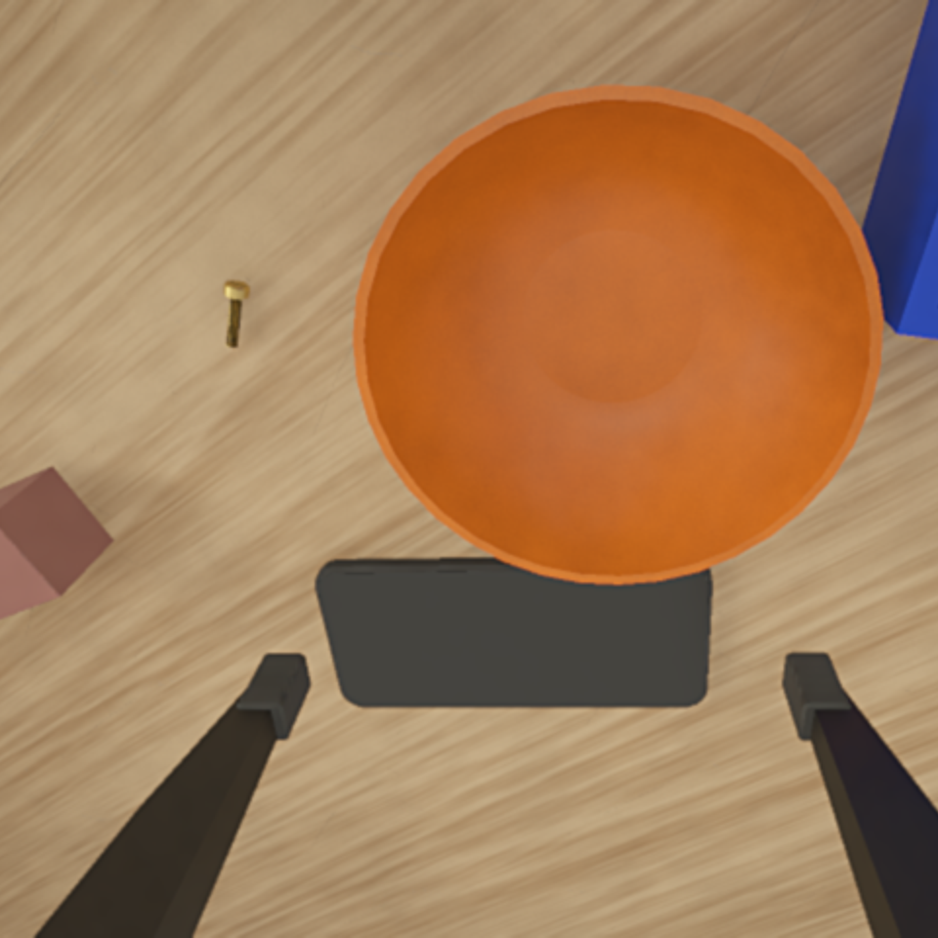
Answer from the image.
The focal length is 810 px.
In this wrist-cam shot, is the bolt at (235, 309) on the left or the right side of the fingers? Reply in plain English.
I'd say left.

Along the line the hand is pointing, how far ahead of the fingertips does the phone at (511, 636) lie? I need it in centimeters. Reply in plain English.
The phone at (511, 636): 13.1 cm.

How far ahead of your fingertips is the cube at (18, 546), counting only the way the gripper faces? I need it in centimeters. Reply in plain English.
Close to 10.7 cm.

Is the TCP nearer the spot at pixel (577, 415) or the spot at pixel (729, 696)? Reply in plain English.
The spot at pixel (577, 415) sits closer.

The gripper should point straight at the bowl at (618, 335). How far must it move in each in-plane direction? I need it in centimeters. Reply in plain English.
Correction is 1.8 cm to the right and 2.5 cm up.

Tell me how to nudge the arm so it's aiming right at the spot at pixel (503, 895). I need it in centimeters. Reply in plain English.
3.0 cm to the left and 27.1 cm down.

Quick one: lateral offset from the jaws to the phone at (511, 636)? I need it in centimeters. Reply in plain English.
Looks like 2.0 cm to the left.

